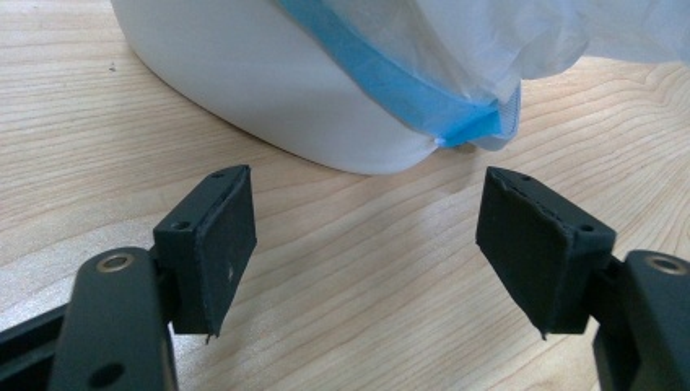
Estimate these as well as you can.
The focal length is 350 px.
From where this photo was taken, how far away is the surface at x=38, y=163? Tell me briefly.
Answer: Seen from the camera, the surface at x=38, y=163 lies at a depth of 13.2 centimetres.
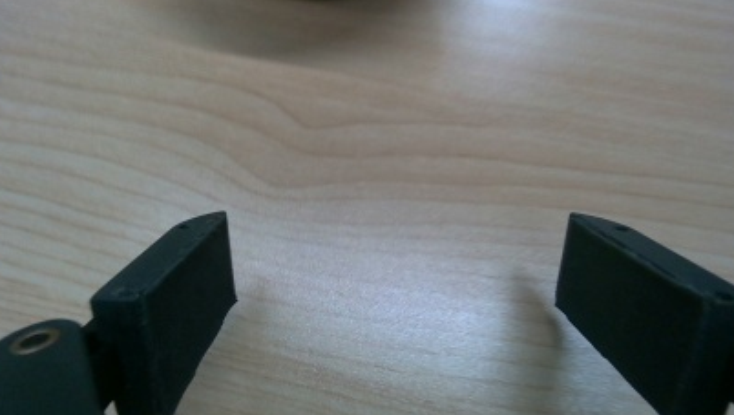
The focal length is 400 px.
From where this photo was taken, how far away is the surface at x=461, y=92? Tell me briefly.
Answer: Seen from the camera, the surface at x=461, y=92 lies at a depth of 14.4 centimetres.
